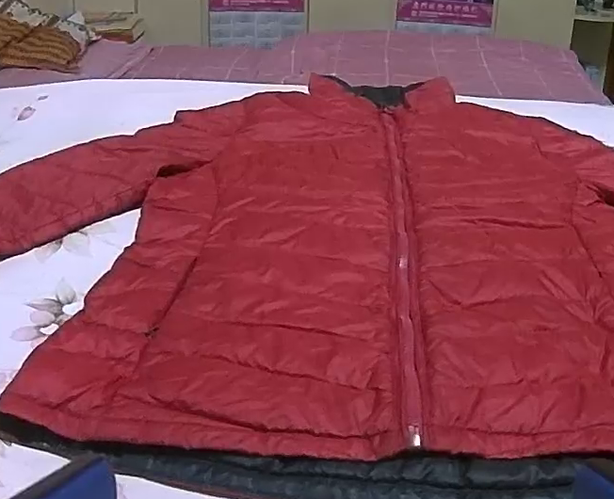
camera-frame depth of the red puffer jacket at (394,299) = 48.7 centimeters.
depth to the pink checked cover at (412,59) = 201.1 centimeters.
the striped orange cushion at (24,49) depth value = 193.5 centimeters.
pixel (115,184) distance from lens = 63.3 centimeters.
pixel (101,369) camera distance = 42.2 centimeters.
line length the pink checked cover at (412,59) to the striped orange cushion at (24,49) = 116.0 centimeters.
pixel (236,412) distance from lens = 38.5 centimeters.
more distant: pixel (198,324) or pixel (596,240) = Pixel (596,240).
